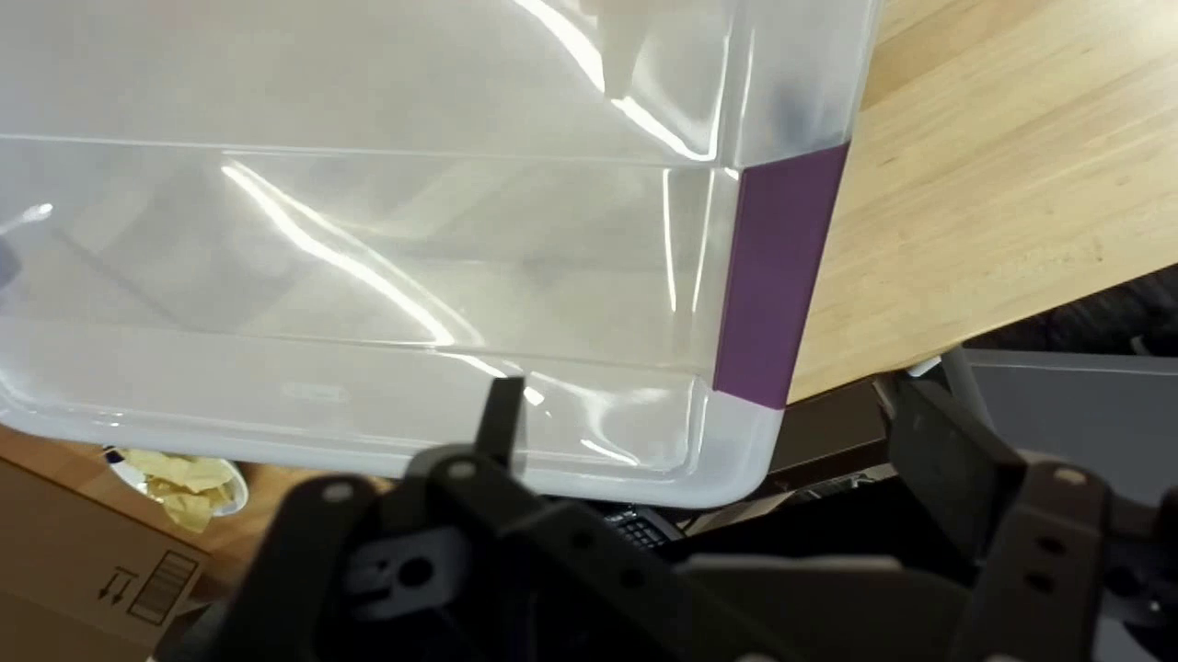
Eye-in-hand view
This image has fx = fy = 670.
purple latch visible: yes
